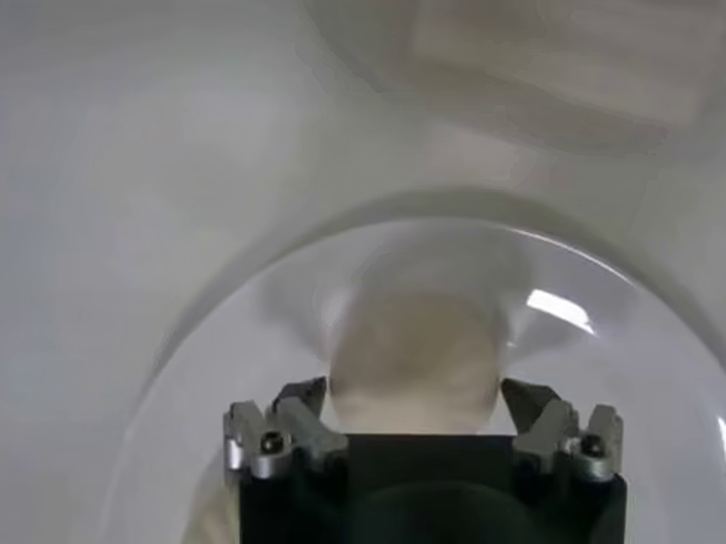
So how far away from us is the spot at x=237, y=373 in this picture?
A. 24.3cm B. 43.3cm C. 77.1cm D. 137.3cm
A.
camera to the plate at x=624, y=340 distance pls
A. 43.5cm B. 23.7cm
B.
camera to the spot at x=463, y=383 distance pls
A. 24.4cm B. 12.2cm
A.
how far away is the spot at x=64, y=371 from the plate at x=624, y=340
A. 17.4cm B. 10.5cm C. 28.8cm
C.
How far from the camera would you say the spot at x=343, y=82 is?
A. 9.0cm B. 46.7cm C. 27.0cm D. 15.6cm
C.
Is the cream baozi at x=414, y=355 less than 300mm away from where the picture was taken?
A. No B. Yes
B.
